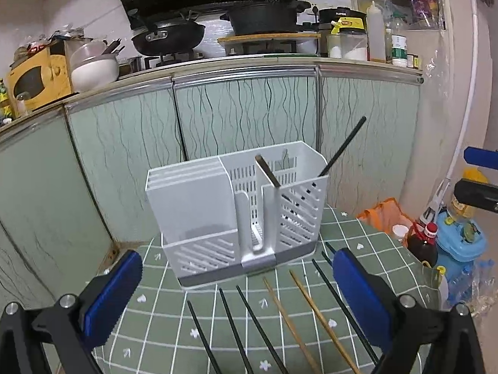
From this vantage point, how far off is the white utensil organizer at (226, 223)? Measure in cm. Its depth is about 30.7 centimetres.
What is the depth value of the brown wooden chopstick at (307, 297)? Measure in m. Roughly 0.308 metres from the viewpoint.
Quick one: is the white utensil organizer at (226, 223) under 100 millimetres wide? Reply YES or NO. NO.
